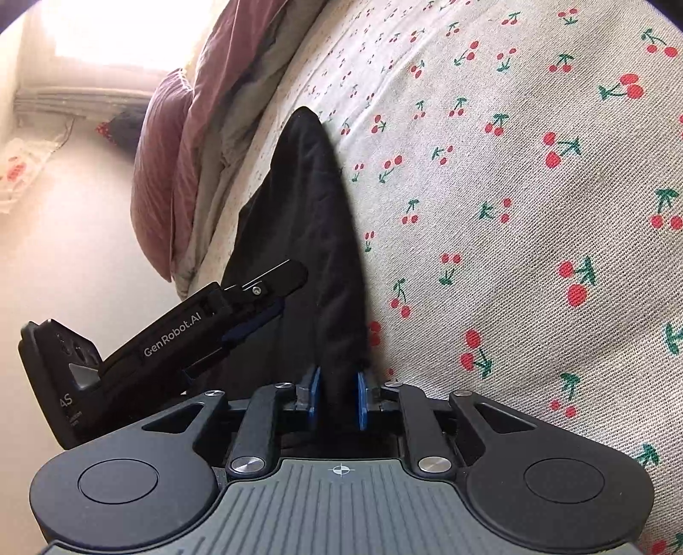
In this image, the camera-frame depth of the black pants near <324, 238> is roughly 19.6 centimetres.
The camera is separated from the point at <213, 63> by 45.5 centimetres.
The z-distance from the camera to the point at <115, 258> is 161.1 centimetres.
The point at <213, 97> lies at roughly 48.2 centimetres from the camera.
